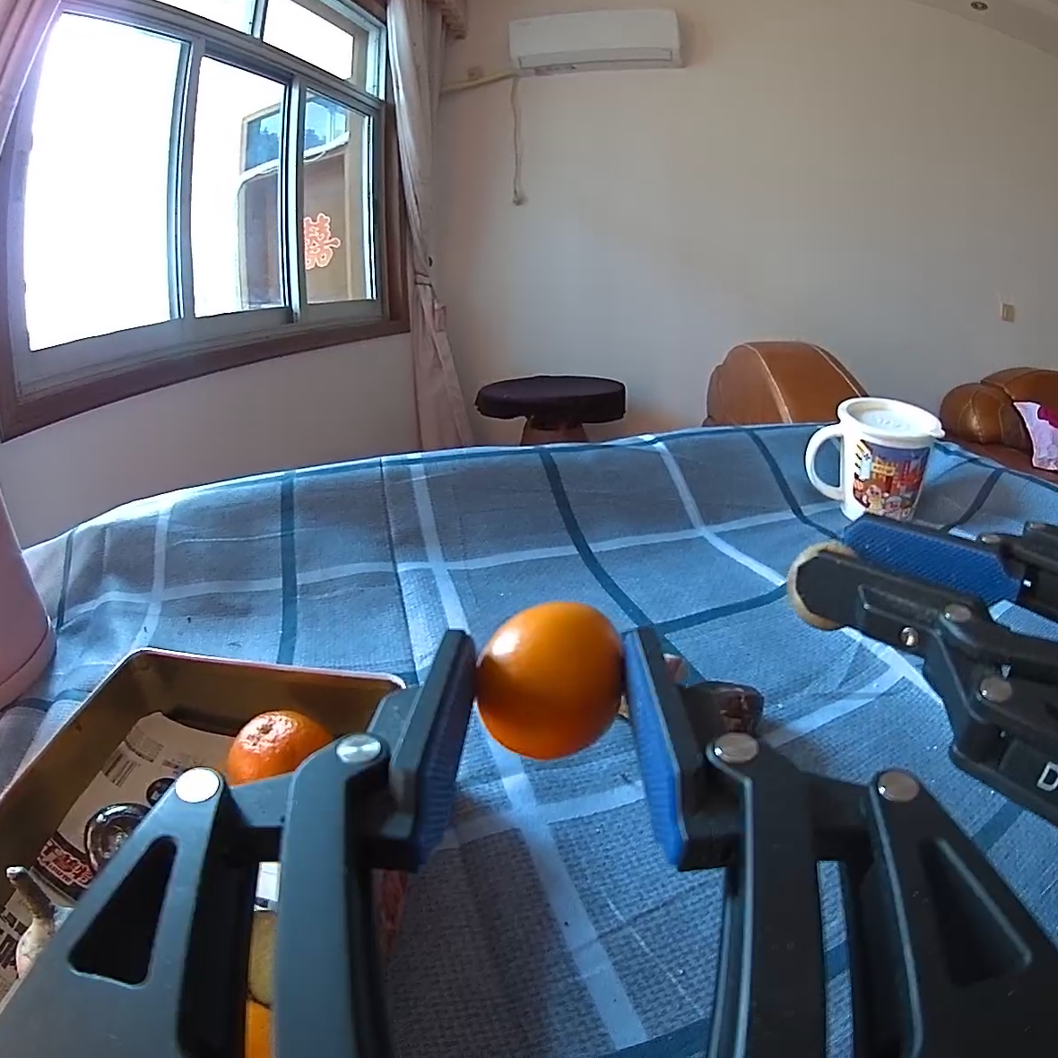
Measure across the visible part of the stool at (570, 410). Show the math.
True size ≈ 57.6 cm
Edges: (478, 410), (624, 410)
Size in pixels = 624 − 478 = 146 px
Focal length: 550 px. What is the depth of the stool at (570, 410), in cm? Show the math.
Distance = focal length × true size ÷ size in pixels = 550 × 57.6 ÷ 146 = 217.0 cm
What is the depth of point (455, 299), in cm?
251.6
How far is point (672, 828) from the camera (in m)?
0.07
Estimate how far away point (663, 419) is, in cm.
254.9
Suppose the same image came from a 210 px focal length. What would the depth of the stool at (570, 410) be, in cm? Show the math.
Distance = focal length × true size ÷ size in pixels = 210 × 57.6 ÷ 146 = 82.8 cm
